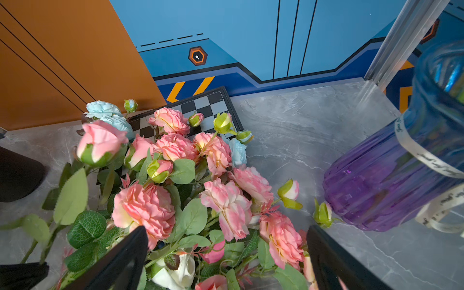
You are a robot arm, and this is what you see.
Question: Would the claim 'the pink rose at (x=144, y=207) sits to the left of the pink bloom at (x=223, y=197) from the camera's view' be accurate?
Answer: yes

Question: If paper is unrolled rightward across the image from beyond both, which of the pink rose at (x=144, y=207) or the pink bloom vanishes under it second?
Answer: the pink bloom

